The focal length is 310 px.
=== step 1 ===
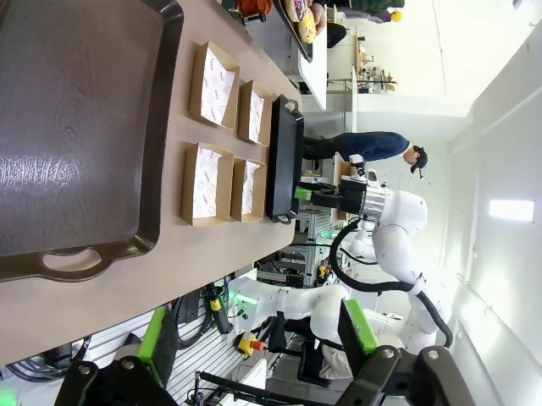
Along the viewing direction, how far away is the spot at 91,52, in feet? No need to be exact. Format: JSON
{"answer_ft": 1}

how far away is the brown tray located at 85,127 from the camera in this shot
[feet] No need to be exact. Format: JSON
{"answer_ft": 1}

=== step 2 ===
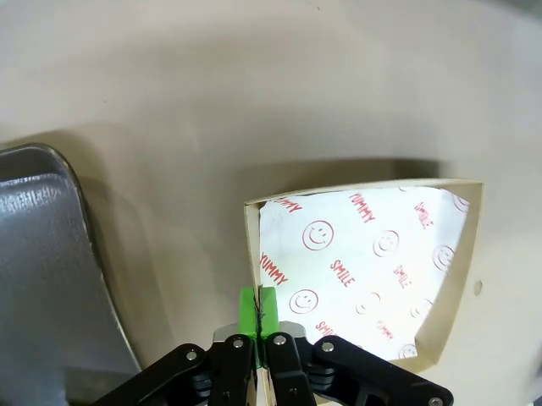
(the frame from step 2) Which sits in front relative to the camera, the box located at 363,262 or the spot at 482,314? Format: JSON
{"answer": "box located at 363,262"}

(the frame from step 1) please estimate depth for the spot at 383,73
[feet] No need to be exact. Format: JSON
{"answer_ft": 14}

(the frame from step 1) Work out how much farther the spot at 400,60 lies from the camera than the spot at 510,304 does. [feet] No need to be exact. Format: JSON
{"answer_ft": 6}

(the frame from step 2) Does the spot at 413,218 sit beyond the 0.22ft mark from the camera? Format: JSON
{"answer": true}

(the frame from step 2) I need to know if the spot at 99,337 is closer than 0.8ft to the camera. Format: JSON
{"answer": true}

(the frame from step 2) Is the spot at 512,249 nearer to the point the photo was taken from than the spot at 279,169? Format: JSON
{"answer": false}

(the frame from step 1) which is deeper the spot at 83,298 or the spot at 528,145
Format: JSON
{"answer": "spot at 528,145"}

